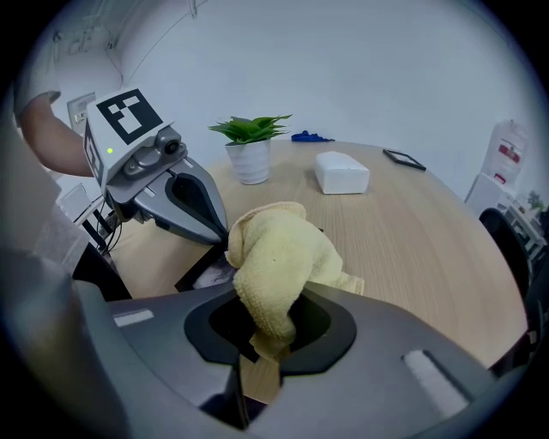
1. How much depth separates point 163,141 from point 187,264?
~5.4 cm
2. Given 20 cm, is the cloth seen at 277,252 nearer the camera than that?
yes
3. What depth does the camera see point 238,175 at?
~30.0 cm
